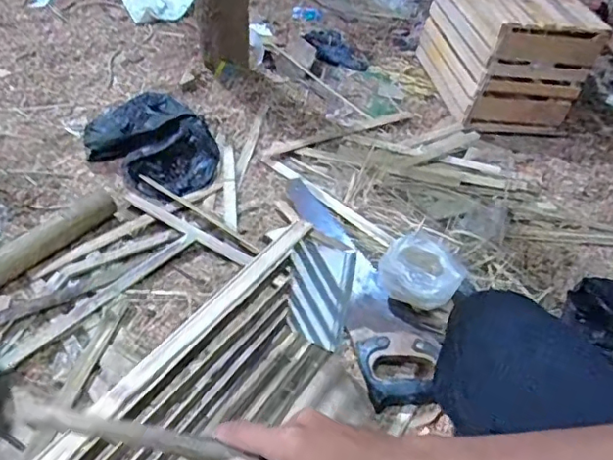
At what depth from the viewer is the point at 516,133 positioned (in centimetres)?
140.6

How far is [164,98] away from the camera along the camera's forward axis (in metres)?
1.28

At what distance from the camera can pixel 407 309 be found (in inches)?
33.78

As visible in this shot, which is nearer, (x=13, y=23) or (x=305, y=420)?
(x=305, y=420)

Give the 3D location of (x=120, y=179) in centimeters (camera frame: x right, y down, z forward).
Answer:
(-38.3, -10.4, 114.9)

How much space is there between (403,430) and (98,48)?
128.9 cm

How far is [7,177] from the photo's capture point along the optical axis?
1081 millimetres

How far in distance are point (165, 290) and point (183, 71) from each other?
2.372 feet

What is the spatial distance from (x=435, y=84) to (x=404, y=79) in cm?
8.2

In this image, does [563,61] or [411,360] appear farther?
[563,61]

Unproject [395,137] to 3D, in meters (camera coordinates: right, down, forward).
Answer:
(0.203, -0.212, 1.275)

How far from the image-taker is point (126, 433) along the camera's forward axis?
0.39 metres

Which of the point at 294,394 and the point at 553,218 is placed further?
the point at 553,218

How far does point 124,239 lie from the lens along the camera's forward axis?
1.02 m

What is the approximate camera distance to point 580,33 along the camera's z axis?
1.27 metres

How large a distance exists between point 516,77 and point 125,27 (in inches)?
42.84

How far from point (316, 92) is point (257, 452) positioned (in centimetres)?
113.2

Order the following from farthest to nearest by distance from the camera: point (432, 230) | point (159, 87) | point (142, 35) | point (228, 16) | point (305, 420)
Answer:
1. point (142, 35)
2. point (159, 87)
3. point (228, 16)
4. point (432, 230)
5. point (305, 420)

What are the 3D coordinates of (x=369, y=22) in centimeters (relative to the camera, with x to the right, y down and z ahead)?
(20.4, -67.1, 179.3)

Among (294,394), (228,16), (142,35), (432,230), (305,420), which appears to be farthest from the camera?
(142,35)

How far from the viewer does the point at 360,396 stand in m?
0.78

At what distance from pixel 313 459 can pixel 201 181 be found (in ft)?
2.73

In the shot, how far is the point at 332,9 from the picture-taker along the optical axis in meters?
1.84
